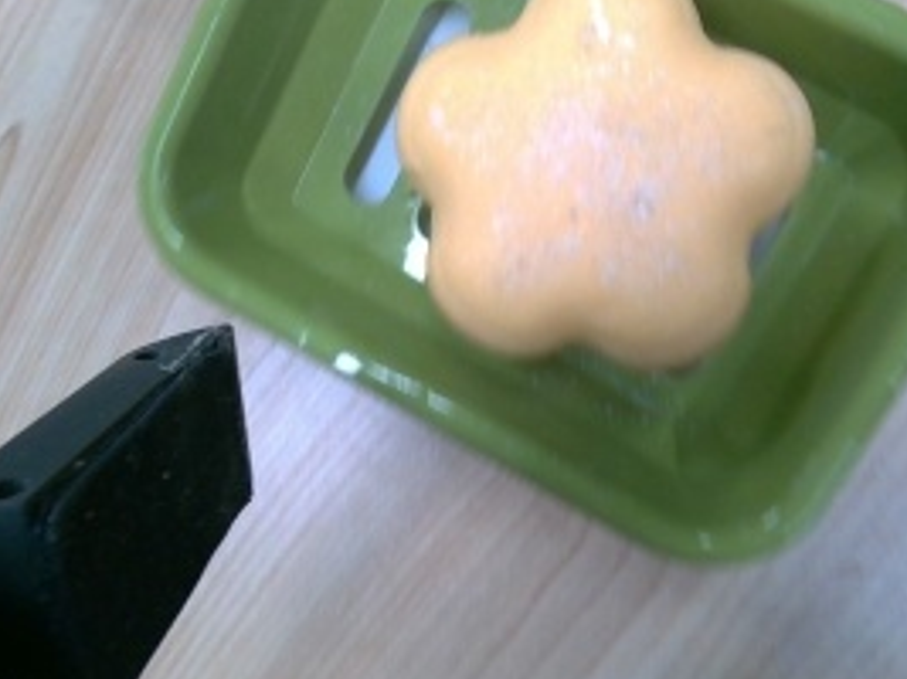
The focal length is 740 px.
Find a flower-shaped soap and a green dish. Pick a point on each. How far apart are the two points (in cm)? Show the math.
Flower-shaped soap: at (606, 137), depth: about 10.7 cm
Green dish: at (701, 453), depth: about 14.2 cm
Difference in the image plane: about 5.6 cm
Depth difference = 14.2 - 10.7 = 3.5 cm
Total distance = sqrt(difference in the image plane^2 + depth difference^2) = sqrt(5.6^2 + 3.5^2) = 6.6 cm
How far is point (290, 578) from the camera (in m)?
0.17
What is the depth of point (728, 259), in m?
0.11
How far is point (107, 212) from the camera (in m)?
0.16
